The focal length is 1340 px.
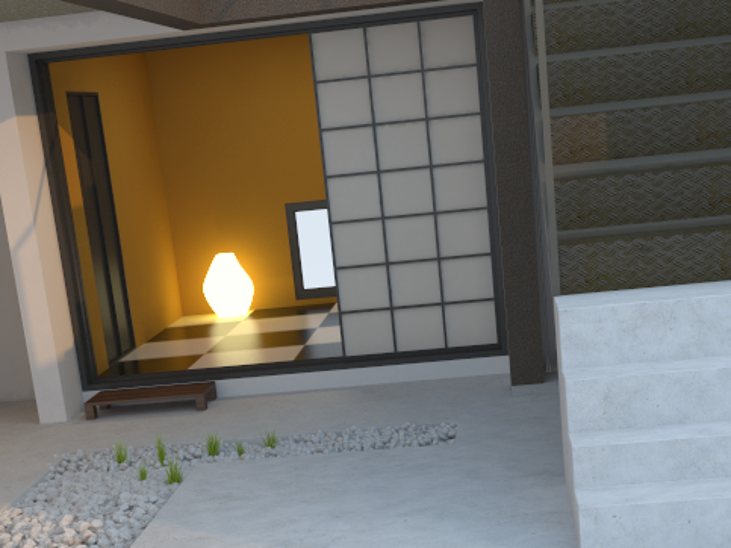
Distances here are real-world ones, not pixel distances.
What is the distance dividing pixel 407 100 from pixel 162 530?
347cm

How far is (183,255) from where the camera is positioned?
35.2 ft

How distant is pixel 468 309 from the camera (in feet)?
25.8

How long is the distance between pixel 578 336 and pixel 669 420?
44cm

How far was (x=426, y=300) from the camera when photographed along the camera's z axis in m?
7.89

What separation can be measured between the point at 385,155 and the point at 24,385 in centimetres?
275

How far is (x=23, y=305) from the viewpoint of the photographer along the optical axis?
7.62 metres

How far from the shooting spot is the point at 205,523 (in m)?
5.12

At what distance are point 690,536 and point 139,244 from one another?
6.24m

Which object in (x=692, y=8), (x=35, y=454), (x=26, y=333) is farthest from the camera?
(x=26, y=333)

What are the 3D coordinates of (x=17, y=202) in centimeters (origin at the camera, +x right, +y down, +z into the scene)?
(-192, -39, 755)

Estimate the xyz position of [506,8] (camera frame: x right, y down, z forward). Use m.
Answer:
(0.69, -1.28, 6.90)

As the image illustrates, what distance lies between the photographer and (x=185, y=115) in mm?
10611

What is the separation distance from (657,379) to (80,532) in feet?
8.06

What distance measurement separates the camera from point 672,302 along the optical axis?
185 inches

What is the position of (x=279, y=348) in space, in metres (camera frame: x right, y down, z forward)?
(-0.56, 0.48, 8.69)

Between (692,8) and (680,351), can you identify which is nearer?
(680,351)

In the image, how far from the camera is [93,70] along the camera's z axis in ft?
29.8

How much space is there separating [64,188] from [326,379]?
189 centimetres

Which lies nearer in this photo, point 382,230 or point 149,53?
point 382,230

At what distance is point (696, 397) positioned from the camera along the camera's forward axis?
14.9ft

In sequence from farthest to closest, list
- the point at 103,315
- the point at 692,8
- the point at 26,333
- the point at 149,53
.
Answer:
the point at 149,53 → the point at 103,315 → the point at 26,333 → the point at 692,8

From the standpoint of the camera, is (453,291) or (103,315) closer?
(453,291)
